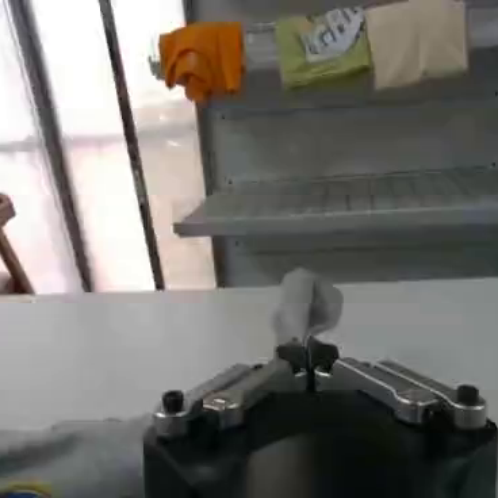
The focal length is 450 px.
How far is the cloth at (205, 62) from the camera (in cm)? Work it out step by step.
Real span ~ 18.0 cm
Endpoints: (161, 62), (242, 62)
Apparent span = 242 - 161 = 81 px
Depth = focal length * real span / apparent span = 450 * 18.0 / 81 = 100.0 cm
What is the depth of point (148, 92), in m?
1.573
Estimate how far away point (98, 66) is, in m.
1.578
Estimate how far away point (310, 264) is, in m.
1.450
